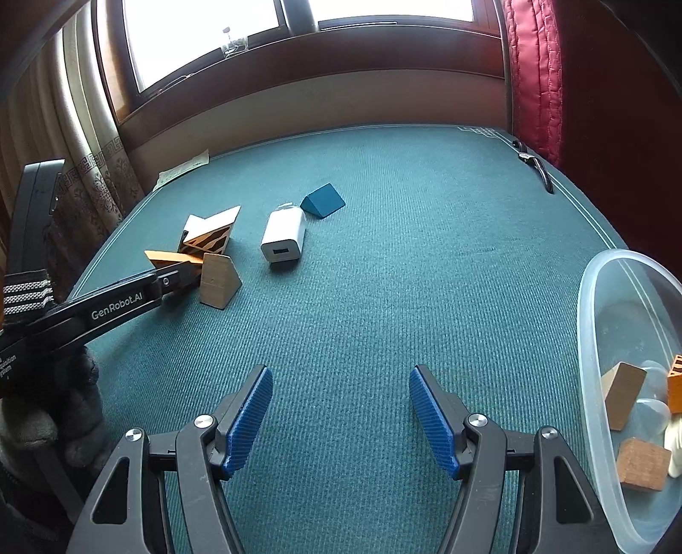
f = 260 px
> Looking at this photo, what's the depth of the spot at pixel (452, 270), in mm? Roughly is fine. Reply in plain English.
The camera is 170 millimetres from the spot at pixel (452, 270).
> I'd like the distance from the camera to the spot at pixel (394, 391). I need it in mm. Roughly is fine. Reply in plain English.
Close to 125 millimetres.
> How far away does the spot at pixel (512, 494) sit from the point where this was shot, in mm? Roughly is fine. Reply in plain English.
The camera is 78 millimetres from the spot at pixel (512, 494).
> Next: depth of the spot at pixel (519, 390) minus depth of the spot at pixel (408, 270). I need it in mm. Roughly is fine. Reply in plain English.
That's about -65 millimetres.
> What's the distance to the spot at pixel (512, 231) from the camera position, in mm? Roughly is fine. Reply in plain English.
The depth is 188 millimetres.
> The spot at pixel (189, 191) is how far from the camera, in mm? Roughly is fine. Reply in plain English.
362 millimetres or so.
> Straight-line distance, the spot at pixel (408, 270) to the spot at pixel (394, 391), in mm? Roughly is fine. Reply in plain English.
My estimate is 85 millimetres.
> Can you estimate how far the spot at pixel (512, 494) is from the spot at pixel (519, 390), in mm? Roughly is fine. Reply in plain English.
Roughly 56 millimetres.
